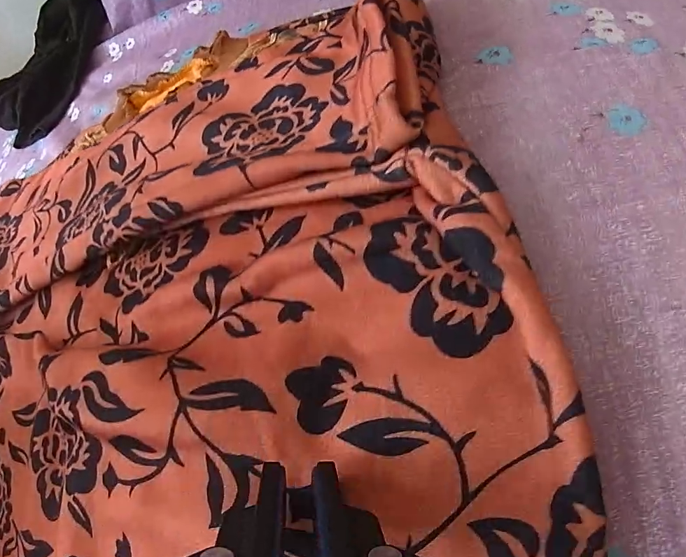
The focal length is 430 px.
**Question:** What is the depth value of the surface at (x=511, y=470)?
**Answer:** Around 10.5 cm.

**Question:** What distance is the orange garment seen at (x=255, y=313) from the camera at?
**Answer:** Around 16.7 cm.

**Question:** Looking at this photo, what's the depth of the surface at (x=342, y=516)?
**Answer:** Around 8.7 cm.

**Question:** Calculate the distance from the surface at (x=621, y=365) to the orange garment seen at (x=255, y=313).
**Answer:** Around 13.4 cm.

**Question:** Is the surface at (x=402, y=513) nearer than 5.5 cm to the camera or not?
**Answer:** Nope.

**Question:** Please report the distance between the lens and the surface at (x=196, y=320).
**Answer:** Around 17.9 cm.

